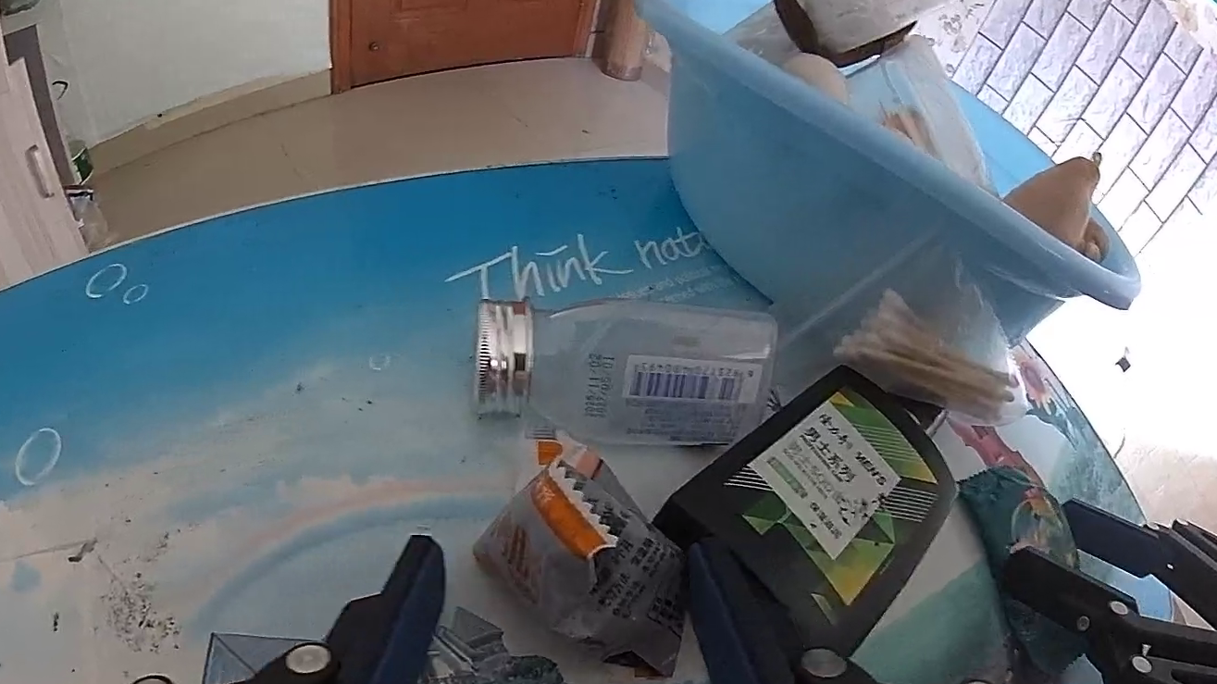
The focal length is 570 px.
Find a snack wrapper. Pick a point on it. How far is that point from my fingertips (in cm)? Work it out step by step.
Where the fingertips would meet: pixel (560, 551), depth ≈ 13.1 cm
Snack wrapper: pixel (576, 545), depth ≈ 9.5 cm
Forward = object depth − fingertip depth = 9.5 − 13.1 = -3.6 cm
Right of the fingertips ≈ 0.3 cm
Down from the fingertips ≈ -1.1 cm
Distance = √(forward² + right² + down²) = √((-3.6)² + 0.3² + (-1.1)²) = 3.8 cm
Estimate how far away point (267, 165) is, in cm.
109.0
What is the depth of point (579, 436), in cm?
16.0
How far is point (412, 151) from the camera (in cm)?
119.1
